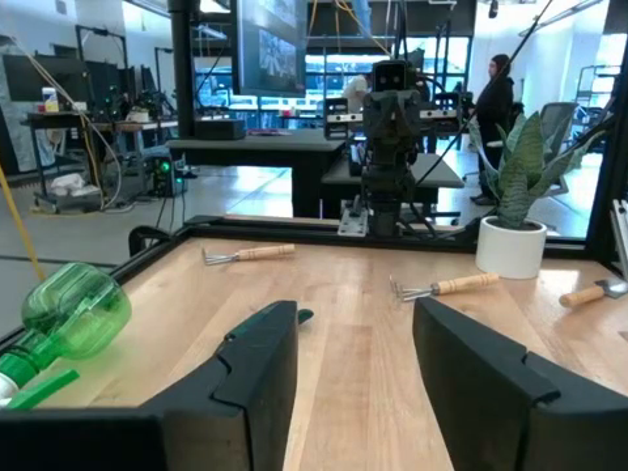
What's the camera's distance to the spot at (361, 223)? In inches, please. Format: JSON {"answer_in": 32.5}
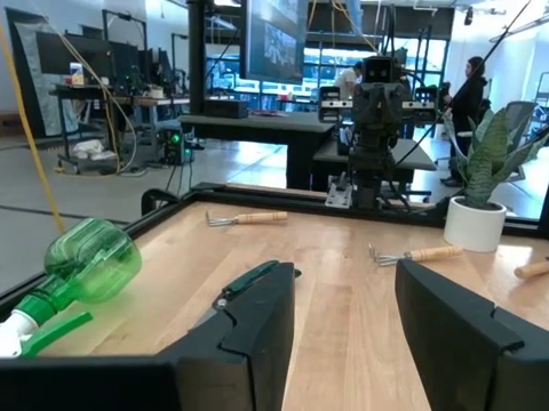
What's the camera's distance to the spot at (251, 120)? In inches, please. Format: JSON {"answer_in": 44.4}
